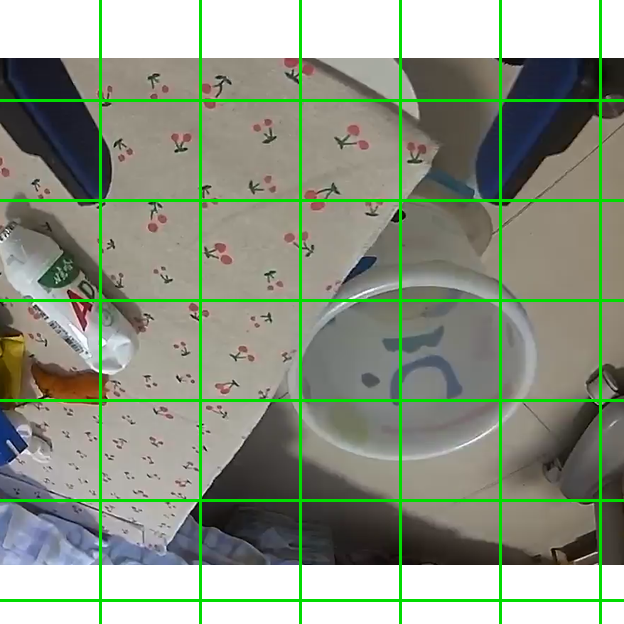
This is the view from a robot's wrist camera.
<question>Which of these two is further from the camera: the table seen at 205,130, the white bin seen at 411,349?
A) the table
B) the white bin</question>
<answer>B</answer>
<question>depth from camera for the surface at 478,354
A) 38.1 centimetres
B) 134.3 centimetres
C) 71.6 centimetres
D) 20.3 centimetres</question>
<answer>A</answer>
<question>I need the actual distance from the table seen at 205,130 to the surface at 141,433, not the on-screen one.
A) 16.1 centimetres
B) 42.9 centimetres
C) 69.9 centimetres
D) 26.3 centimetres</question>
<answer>D</answer>
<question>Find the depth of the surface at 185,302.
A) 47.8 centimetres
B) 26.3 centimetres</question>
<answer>B</answer>
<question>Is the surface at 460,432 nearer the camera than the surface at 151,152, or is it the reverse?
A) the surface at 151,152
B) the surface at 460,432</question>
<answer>A</answer>
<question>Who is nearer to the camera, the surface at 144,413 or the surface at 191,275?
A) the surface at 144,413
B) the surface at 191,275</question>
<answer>B</answer>
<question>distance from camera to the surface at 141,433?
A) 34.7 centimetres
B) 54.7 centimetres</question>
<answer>A</answer>
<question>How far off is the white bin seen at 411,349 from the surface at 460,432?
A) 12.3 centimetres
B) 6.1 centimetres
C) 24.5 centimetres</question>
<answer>A</answer>
